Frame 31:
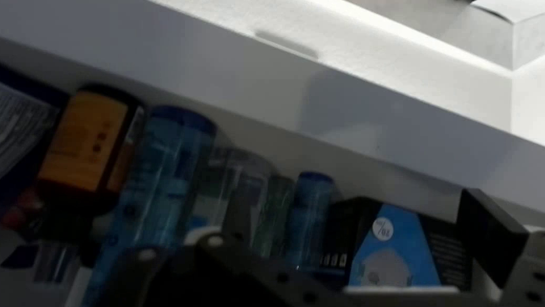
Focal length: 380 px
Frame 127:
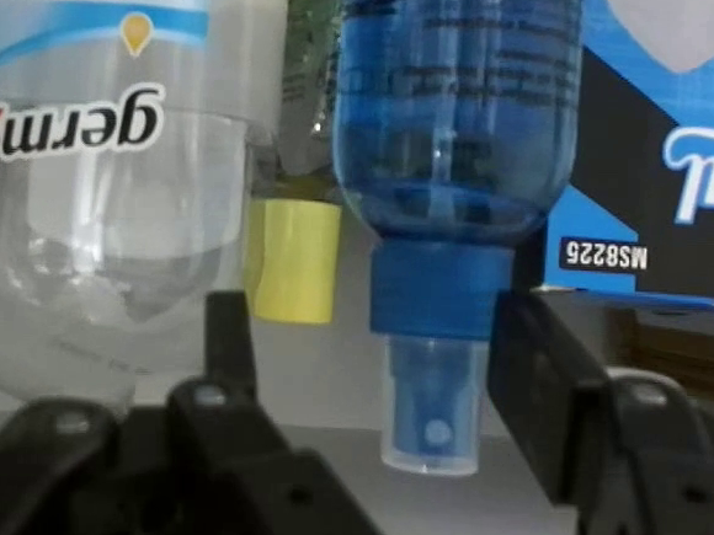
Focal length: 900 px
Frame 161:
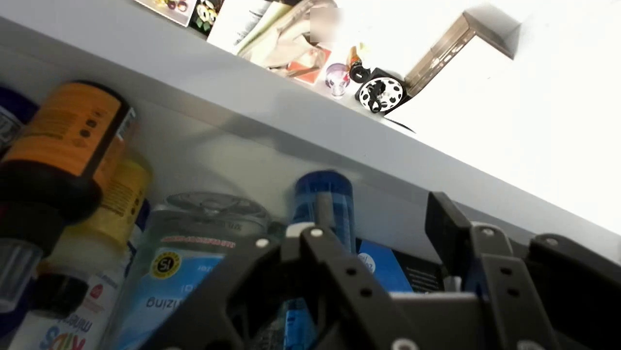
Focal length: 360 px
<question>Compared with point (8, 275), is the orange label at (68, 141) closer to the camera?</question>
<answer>No.</answer>
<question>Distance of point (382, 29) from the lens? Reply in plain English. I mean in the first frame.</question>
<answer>Measured from the camera, point (382, 29) is 72.9 cm away.</answer>
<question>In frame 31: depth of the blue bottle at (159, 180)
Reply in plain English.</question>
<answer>Along the camera's viewing axis, the blue bottle at (159, 180) is 23.9 cm out.</answer>
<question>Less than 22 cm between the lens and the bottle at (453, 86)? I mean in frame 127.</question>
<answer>Yes.</answer>
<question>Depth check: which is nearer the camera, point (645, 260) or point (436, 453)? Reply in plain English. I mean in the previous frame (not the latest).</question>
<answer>Between point (645, 260) and point (436, 453), the one more in the foreground is point (436, 453).</answer>
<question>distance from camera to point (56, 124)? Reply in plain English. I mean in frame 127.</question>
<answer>Point (56, 124) lies at roughly 20.4 cm from the camera.</answer>
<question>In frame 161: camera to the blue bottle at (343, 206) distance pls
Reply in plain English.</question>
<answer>Relative to the camera, the blue bottle at (343, 206) sits at a depth of 27.1 cm.</answer>
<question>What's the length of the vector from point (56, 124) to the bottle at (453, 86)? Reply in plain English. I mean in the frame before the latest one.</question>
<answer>As the crow flies, point (56, 124) to the bottle at (453, 86) is 9.4 cm.</answer>
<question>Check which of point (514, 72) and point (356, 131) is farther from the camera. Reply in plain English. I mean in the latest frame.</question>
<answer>Of point (514, 72) and point (356, 131), the more remote from the camera is point (514, 72).</answer>
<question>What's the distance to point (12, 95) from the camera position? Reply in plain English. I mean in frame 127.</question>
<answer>Point (12, 95) sits 20.5 cm from the camera.</answer>
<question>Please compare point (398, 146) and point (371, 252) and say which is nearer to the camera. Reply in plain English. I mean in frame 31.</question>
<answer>Of point (398, 146) and point (371, 252), the lower depth value goes to point (398, 146).</answer>
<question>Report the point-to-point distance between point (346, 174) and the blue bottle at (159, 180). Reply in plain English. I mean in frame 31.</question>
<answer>The straight-line distance between point (346, 174) and the blue bottle at (159, 180) is 14.9 cm.</answer>
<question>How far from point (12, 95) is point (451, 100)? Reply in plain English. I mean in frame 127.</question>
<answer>From point (451, 100) to point (12, 95) it is 10.5 cm.</answer>
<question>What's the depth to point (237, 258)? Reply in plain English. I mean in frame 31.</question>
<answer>The camera is separated from point (237, 258) by 10.5 cm.</answer>
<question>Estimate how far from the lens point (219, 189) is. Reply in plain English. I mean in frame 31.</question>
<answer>The distance from the camera to point (219, 189) is 31.1 cm.</answer>
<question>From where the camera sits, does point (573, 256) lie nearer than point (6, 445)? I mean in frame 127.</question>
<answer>No.</answer>
